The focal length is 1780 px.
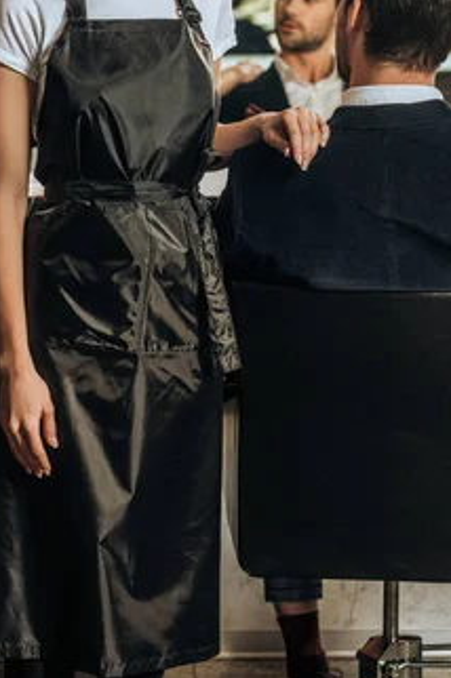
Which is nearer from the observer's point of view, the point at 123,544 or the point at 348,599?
the point at 123,544

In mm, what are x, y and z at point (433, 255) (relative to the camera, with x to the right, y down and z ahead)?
(312, -125, 2673)

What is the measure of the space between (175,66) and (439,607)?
6.01 feet

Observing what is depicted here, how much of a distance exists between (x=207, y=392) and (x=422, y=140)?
0.50 meters

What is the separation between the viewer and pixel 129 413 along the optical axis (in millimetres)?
2575

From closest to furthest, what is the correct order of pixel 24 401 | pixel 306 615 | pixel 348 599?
pixel 24 401 < pixel 306 615 < pixel 348 599

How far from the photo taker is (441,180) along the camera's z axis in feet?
8.72

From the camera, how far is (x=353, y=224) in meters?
2.67

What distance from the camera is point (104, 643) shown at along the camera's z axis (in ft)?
8.47

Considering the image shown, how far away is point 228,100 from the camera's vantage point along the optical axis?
4.13m

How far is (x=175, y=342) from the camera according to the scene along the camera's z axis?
2.59 metres

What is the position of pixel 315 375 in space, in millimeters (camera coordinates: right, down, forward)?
(132, 54, 2616)

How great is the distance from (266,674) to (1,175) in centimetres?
168

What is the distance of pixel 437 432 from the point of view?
103 inches

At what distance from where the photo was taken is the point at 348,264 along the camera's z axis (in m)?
2.66

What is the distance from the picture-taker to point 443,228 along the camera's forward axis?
8.73 ft

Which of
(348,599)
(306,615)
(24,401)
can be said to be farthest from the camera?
(348,599)

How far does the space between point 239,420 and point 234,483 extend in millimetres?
119

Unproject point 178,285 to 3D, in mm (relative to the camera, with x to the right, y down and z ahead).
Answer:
(-69, -78, 2574)

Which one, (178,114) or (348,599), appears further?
(348,599)

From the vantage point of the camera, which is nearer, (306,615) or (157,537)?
(157,537)

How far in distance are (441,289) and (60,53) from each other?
0.66 metres

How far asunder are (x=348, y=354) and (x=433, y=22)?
21.3 inches
